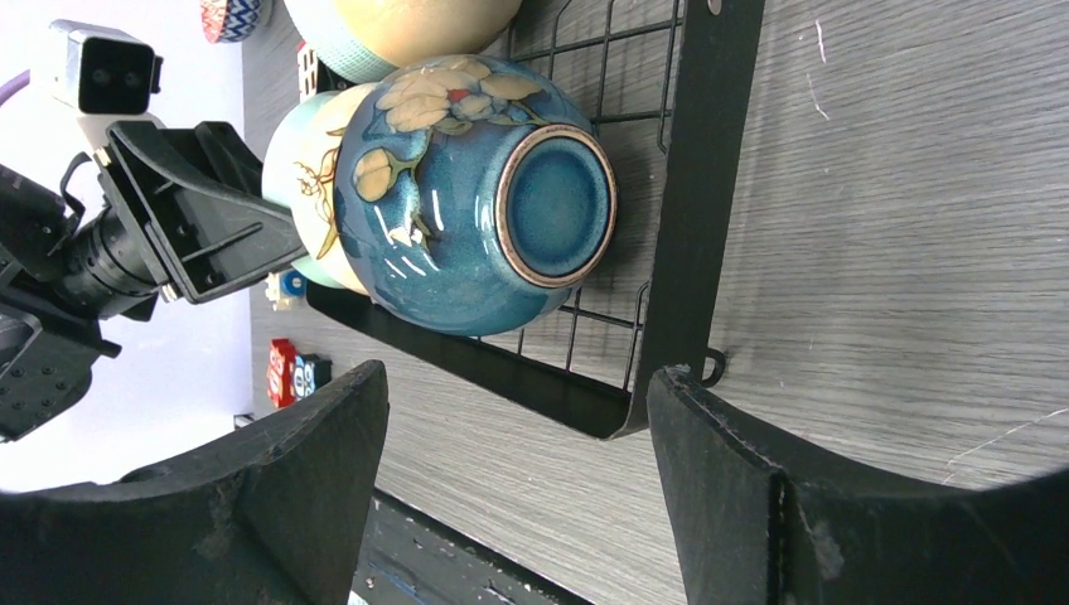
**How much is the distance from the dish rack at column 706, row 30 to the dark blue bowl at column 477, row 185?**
90mm.

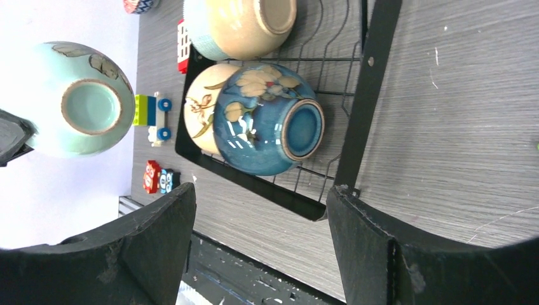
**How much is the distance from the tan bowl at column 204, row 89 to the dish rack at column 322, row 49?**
150mm.

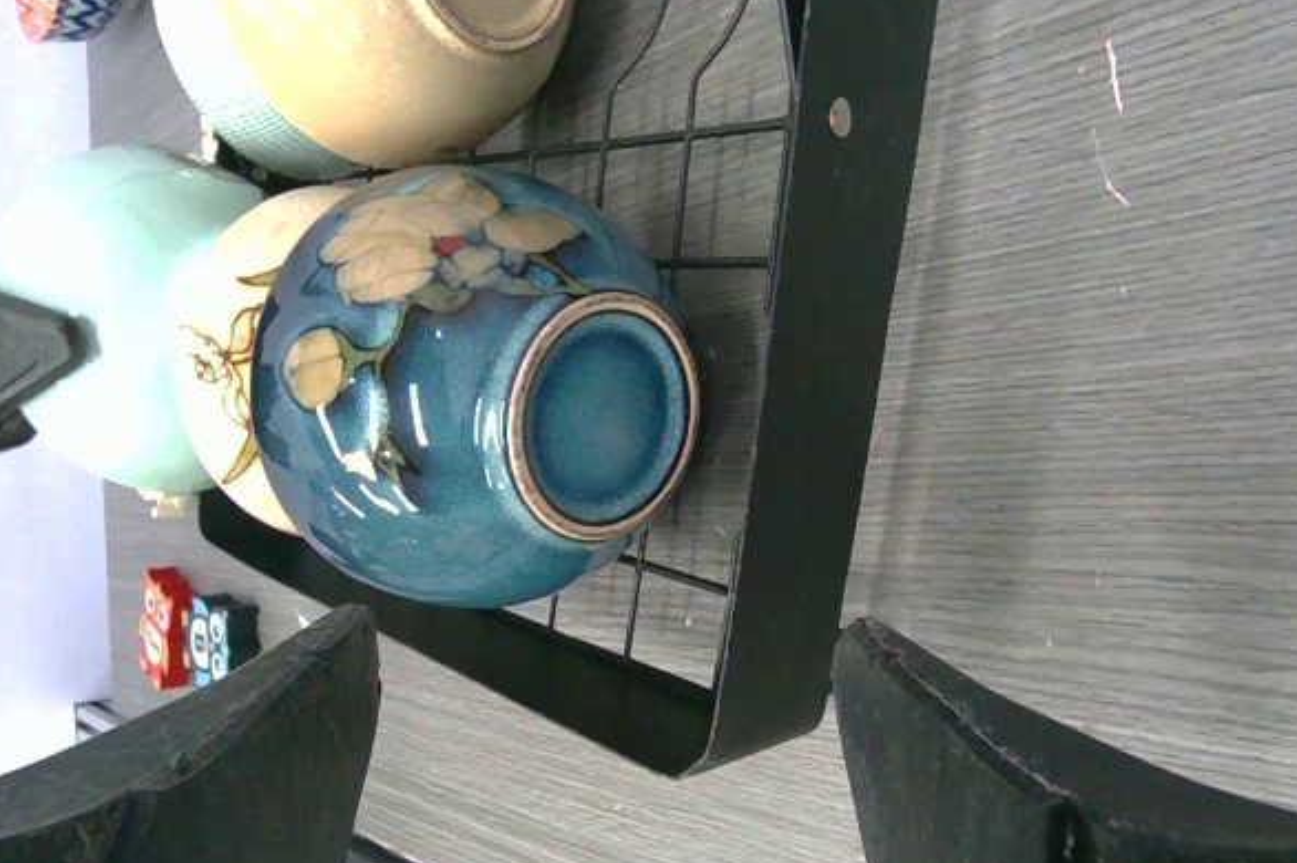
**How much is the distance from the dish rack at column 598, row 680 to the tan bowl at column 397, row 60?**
186mm.

